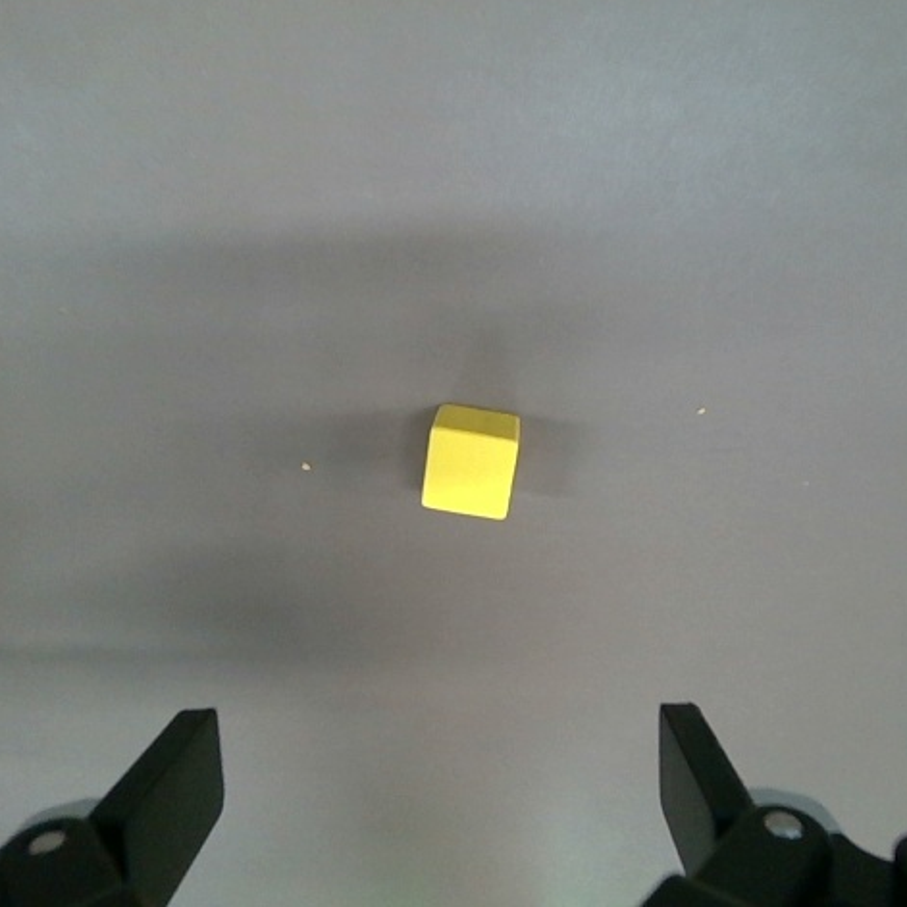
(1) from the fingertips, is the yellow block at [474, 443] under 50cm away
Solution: Yes
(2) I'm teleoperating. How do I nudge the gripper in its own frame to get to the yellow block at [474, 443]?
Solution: Right: 0.5cm, up: 3.3cm, forward: 25.3cm
